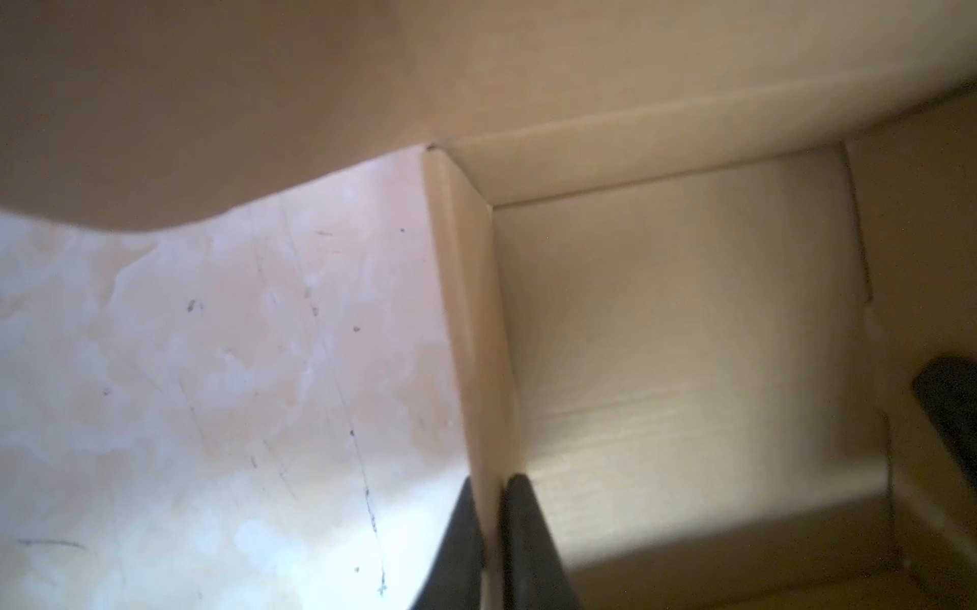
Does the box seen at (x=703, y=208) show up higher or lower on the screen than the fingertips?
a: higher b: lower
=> a
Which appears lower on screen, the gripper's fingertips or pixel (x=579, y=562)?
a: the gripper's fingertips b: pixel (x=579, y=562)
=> b
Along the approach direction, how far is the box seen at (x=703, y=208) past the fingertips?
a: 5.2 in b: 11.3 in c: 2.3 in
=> c
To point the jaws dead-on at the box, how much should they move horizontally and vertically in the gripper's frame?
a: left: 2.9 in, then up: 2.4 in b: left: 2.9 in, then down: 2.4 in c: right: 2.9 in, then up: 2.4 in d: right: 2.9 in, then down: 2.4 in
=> c
